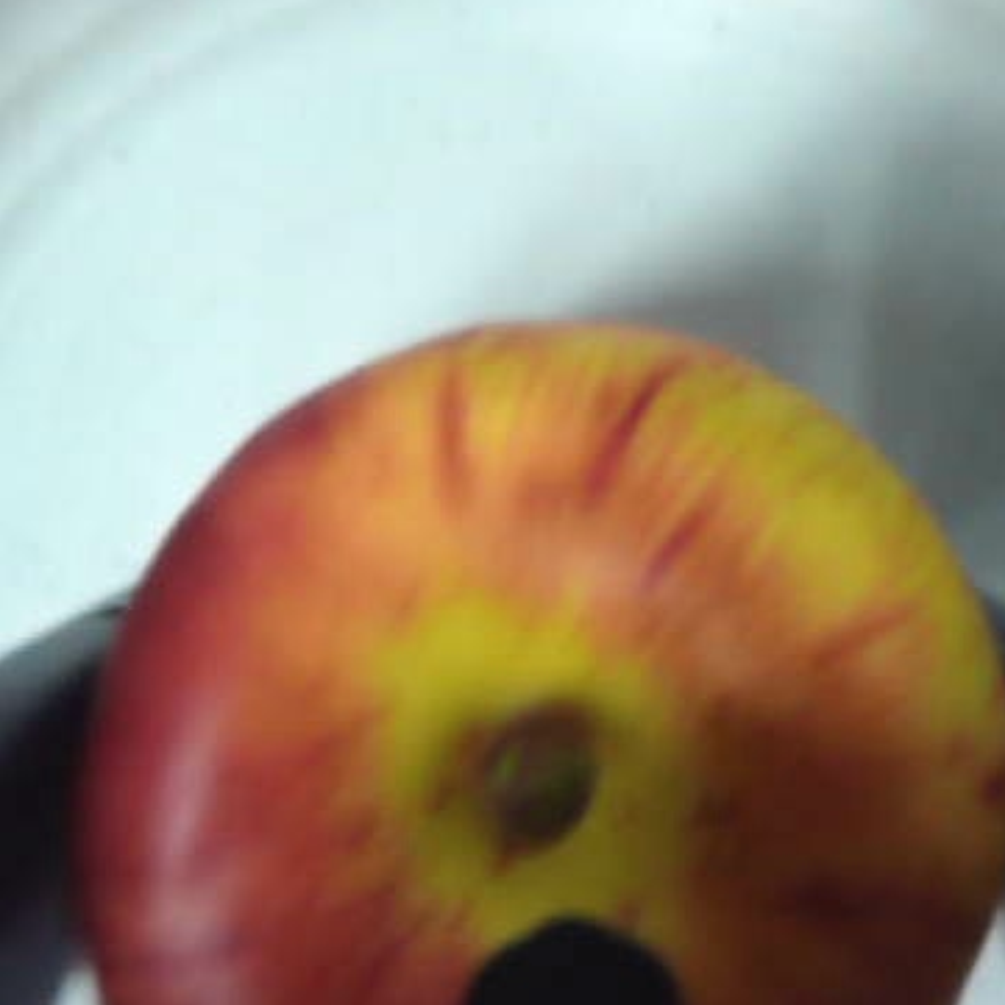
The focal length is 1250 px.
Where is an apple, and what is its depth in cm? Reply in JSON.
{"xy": [558, 622], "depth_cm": 8.2}
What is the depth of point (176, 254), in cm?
15.0
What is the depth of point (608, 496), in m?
0.083
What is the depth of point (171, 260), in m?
0.150
